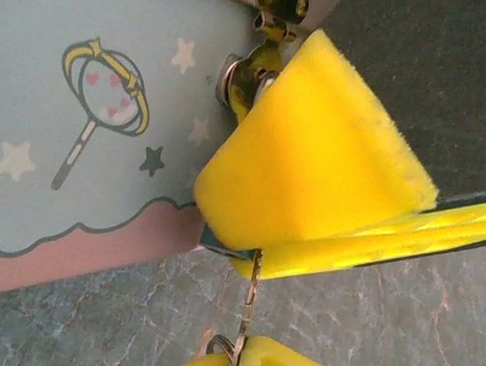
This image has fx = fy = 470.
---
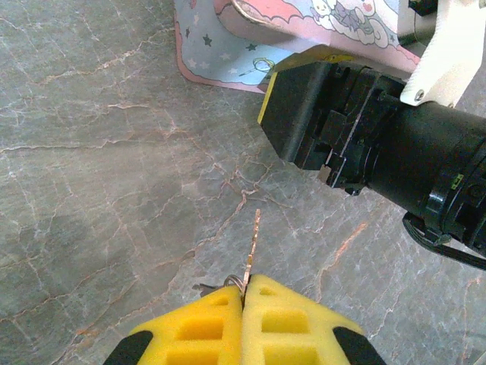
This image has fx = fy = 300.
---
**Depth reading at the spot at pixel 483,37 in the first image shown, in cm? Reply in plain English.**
Approximately 8.0 centimeters.

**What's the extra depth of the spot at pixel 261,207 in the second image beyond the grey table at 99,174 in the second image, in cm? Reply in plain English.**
It's 5.4 centimeters deeper.

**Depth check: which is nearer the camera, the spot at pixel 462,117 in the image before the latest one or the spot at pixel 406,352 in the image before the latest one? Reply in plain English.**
The spot at pixel 462,117 in the image before the latest one is nearer.

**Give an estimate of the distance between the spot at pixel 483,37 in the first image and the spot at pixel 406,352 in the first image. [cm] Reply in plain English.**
About 26.7 centimeters, straight-line.

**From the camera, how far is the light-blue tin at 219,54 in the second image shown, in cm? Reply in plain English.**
I'd say 17.2 centimeters.

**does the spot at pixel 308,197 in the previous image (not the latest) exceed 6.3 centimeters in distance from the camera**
yes

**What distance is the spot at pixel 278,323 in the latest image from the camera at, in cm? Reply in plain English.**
The depth is 7.1 centimeters.

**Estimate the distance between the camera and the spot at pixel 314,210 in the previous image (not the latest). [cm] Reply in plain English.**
It's about 8.1 centimeters away.

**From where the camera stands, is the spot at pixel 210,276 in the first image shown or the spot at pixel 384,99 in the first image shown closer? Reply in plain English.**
The spot at pixel 384,99 in the first image shown, it seems.

